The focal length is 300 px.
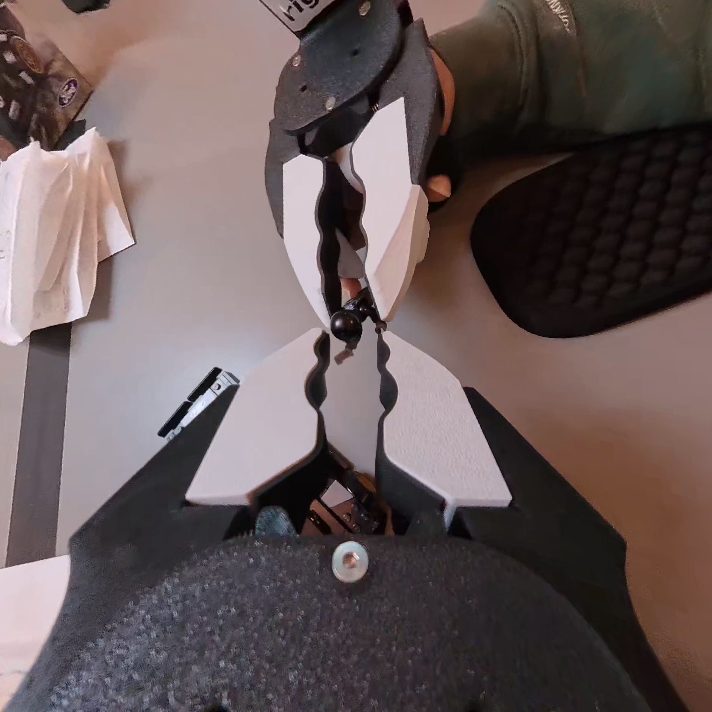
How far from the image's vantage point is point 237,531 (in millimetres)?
60

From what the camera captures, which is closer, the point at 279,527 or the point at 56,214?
the point at 279,527

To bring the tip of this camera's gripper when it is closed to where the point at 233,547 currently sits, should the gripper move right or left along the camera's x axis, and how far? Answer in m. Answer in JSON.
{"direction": "left", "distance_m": 0.019}

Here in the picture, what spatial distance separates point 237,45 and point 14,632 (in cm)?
58.0

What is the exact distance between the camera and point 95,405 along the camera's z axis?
0.872ft

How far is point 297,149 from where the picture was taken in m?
0.154

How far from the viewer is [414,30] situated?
12.6 centimetres

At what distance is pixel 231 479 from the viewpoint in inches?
2.57

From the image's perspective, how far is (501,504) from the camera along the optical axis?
0.205 ft

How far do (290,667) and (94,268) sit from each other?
1.175 feet

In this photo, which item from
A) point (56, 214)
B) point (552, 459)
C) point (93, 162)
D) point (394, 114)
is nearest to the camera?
point (394, 114)

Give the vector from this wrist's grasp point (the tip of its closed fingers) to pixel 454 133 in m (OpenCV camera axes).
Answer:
(0.070, -0.147, 0.066)

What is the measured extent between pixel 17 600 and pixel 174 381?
20.5 cm

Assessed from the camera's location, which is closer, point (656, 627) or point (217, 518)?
point (217, 518)

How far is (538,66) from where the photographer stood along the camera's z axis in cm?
19.3

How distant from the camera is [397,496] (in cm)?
7.2

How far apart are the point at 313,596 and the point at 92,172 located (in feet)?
1.360

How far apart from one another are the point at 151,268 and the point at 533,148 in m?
0.353

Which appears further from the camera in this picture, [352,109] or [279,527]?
[352,109]

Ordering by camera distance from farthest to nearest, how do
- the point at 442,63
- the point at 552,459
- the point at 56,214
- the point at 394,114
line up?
1. the point at 56,214
2. the point at 552,459
3. the point at 442,63
4. the point at 394,114

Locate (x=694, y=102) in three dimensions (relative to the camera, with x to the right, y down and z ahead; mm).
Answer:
(227, -170, 200)

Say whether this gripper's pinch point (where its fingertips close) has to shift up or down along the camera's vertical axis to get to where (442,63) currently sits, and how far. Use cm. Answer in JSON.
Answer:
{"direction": "up", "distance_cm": 15.6}

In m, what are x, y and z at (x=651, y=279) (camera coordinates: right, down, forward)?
(0.191, -0.049, 0.193)

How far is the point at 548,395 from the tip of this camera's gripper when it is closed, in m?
0.154

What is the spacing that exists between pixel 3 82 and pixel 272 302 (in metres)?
0.342

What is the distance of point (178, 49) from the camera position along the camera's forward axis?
1.125 ft

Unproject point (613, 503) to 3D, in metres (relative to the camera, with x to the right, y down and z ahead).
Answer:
(0.164, 0.093, 0.189)
